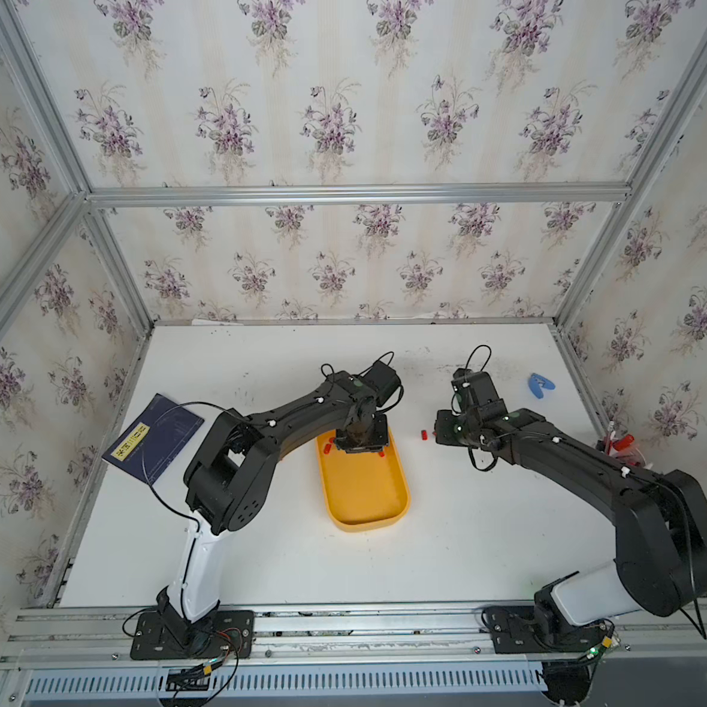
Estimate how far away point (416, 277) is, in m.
1.18
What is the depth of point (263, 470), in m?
0.51
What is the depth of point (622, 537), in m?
0.46
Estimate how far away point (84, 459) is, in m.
0.98
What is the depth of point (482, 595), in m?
0.79
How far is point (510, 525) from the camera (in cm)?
87.2
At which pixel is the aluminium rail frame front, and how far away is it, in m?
(426, 638), 0.749 m
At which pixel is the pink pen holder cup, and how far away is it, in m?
(622, 446), 0.861 m
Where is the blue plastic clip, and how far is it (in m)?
(537, 382), 1.082 m
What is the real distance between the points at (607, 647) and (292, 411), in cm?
64.6
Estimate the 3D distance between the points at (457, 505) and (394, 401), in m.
0.28
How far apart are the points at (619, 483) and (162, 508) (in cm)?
50.9
